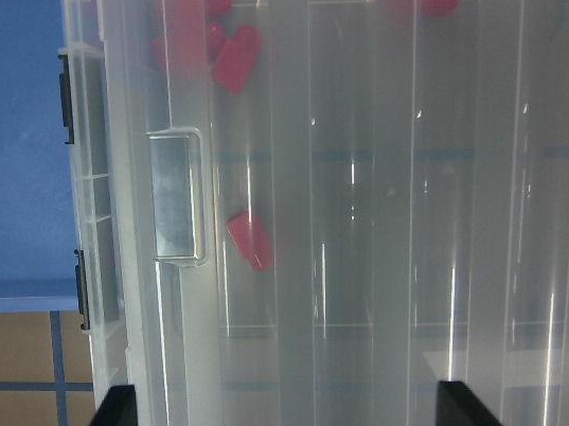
Using the camera on my hand, how far up or down is the red block at (236,60) from where I point in meters? Up 0.135 m.
Side offset from my fingertips to the red block at (236,60) in meters? Left 0.019 m.
Could you estimate how far the red block at (236,60) is from the camera in meters? 0.294 m.
